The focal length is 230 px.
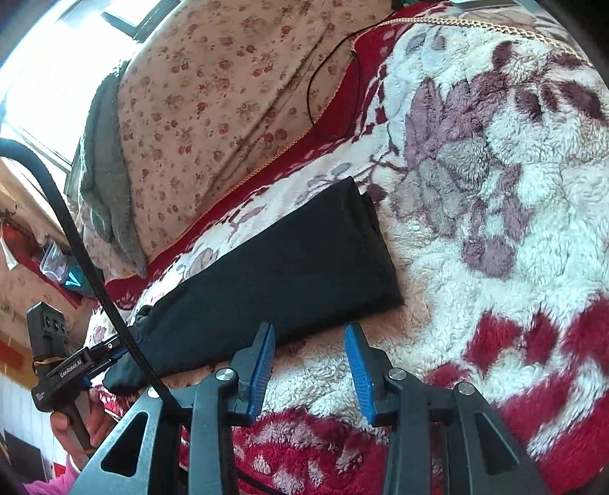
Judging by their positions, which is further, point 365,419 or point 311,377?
point 311,377

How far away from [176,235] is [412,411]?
664mm

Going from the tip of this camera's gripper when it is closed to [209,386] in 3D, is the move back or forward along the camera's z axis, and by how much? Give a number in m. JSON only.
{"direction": "back", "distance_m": 0.060}

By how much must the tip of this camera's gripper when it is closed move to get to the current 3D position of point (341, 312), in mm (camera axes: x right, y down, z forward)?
(19, -12, 3)

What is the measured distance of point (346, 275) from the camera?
0.451 feet

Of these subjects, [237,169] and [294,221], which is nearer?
[294,221]

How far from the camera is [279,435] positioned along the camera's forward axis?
0.440 ft

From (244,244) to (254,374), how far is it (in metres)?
0.160

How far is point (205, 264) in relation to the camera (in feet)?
1.030

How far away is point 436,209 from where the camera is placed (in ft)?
0.473

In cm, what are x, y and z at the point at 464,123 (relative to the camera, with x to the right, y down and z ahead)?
(9.9, -9.2, 10.0)

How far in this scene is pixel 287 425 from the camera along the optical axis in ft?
0.437

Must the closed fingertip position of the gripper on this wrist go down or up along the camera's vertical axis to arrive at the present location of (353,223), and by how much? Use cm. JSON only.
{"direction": "up", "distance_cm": 6.7}

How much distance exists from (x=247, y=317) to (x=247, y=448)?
0.364ft

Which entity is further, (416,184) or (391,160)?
(391,160)

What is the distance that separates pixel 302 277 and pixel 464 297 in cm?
10.2

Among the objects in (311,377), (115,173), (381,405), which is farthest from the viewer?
(115,173)

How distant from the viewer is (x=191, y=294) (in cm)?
24.6

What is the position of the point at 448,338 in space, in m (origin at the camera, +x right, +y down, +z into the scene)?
(0.075, 0.036, 0.104)

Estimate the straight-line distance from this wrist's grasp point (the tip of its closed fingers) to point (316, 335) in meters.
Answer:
0.027

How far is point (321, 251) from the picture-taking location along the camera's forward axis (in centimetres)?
15.6

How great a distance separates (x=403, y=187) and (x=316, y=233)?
88 millimetres

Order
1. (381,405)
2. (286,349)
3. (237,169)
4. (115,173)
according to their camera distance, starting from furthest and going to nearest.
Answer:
(115,173), (237,169), (286,349), (381,405)

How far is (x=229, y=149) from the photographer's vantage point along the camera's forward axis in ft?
1.378

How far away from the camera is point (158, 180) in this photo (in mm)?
510

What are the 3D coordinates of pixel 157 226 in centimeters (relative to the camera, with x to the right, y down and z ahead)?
(-43.2, -12.5, 57.3)

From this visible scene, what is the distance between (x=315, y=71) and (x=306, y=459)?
514mm
